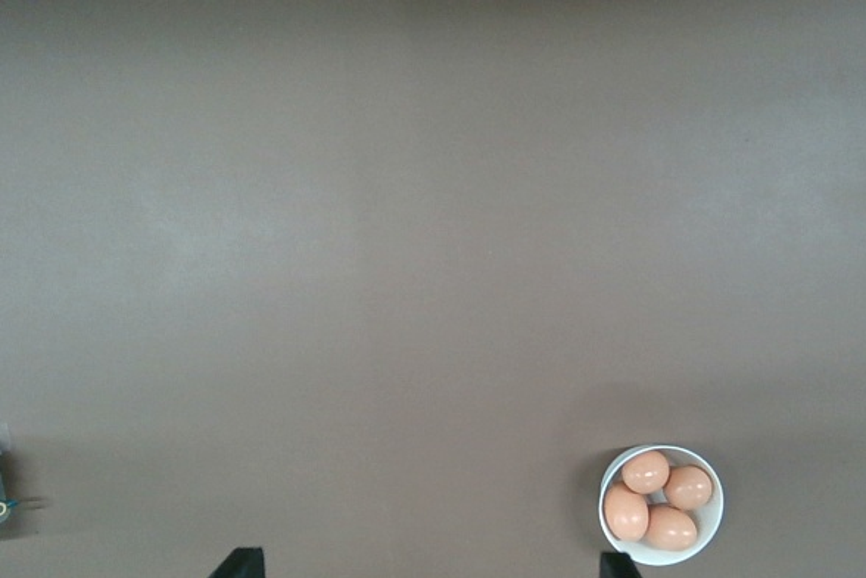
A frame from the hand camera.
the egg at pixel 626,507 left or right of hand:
right
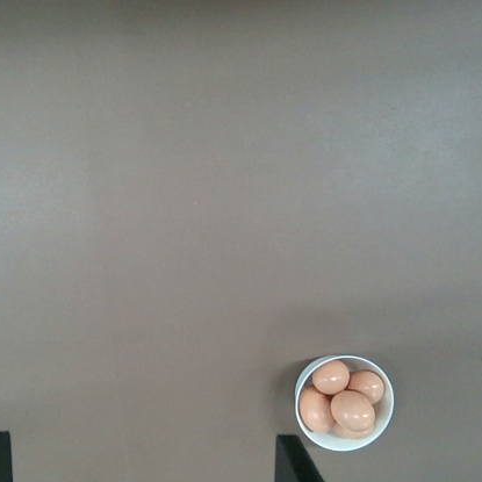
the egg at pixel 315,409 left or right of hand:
right
